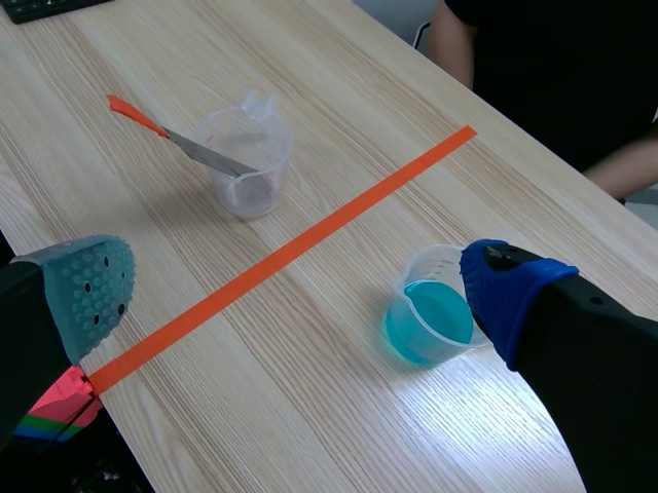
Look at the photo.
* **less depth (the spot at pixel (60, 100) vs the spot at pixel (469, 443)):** spot at pixel (469, 443)
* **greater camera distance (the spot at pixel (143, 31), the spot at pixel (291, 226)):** spot at pixel (143, 31)
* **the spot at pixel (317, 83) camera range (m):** 0.57
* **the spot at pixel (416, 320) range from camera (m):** 0.32
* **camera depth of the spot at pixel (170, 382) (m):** 0.35
